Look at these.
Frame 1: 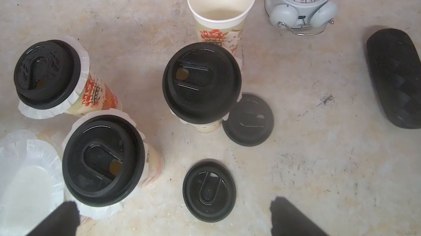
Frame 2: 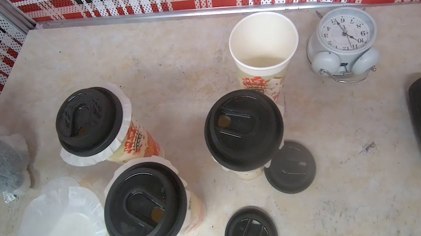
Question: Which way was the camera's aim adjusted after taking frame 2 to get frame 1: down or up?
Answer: down

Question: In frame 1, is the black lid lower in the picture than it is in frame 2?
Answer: no

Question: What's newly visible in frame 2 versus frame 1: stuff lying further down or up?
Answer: up

